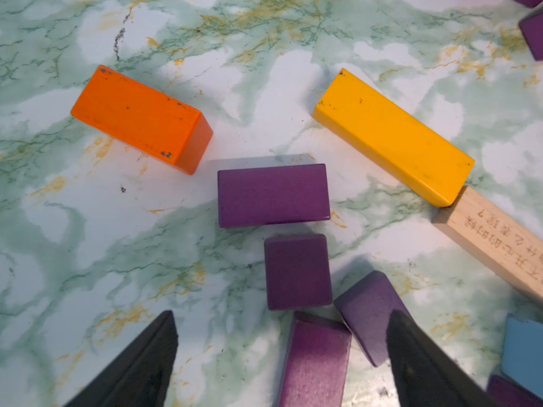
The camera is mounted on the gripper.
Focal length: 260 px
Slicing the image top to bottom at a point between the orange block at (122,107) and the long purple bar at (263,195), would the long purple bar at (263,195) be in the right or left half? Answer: right
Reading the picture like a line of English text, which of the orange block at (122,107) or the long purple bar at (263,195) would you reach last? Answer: the long purple bar
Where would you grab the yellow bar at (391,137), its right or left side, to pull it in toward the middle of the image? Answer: left
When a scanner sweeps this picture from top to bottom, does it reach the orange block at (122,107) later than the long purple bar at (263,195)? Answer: no
